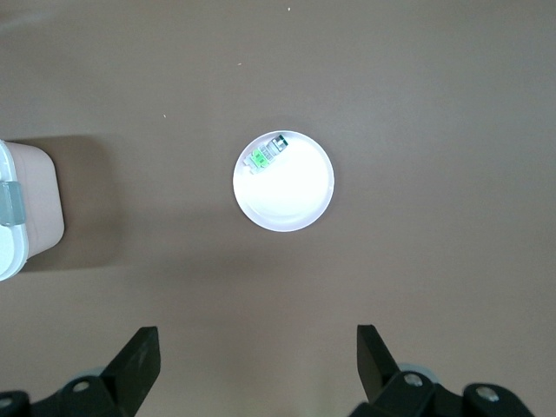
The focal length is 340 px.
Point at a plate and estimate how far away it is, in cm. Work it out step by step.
Location: (287, 195)
Endpoints: (248, 145), (319, 216)
Size in the image = sqrt((319 - 248)**2 + (216 - 145)**2) = 100 px
Real size ~ 18.2 cm
Depth = focal length * real size / size in the image = 340 * 18.2 / 100 = 61.9 cm
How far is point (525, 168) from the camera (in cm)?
61.3
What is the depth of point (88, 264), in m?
0.663
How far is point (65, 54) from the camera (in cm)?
61.0
